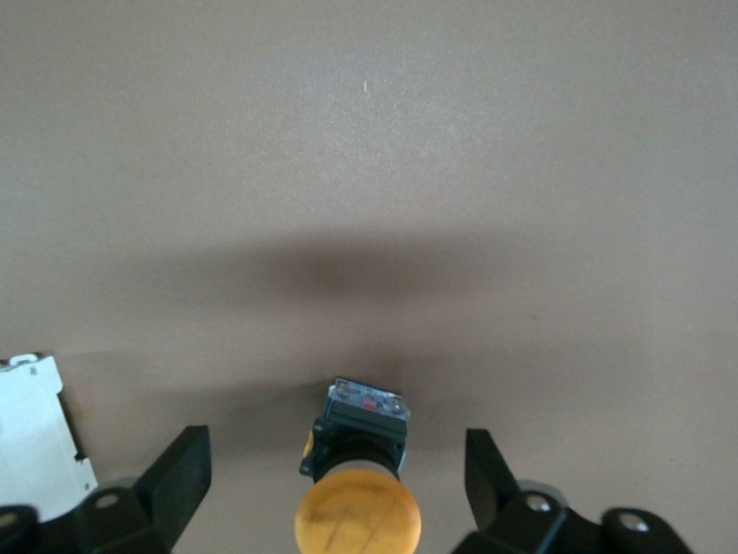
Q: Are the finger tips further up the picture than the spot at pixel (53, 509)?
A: Yes.
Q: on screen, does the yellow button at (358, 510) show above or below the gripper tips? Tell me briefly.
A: The yellow button at (358, 510) appears below the gripper tips in the picture.
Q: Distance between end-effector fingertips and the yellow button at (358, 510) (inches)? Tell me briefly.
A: The separation between the fingertips and the yellow button at (358, 510) measures 1.3in.
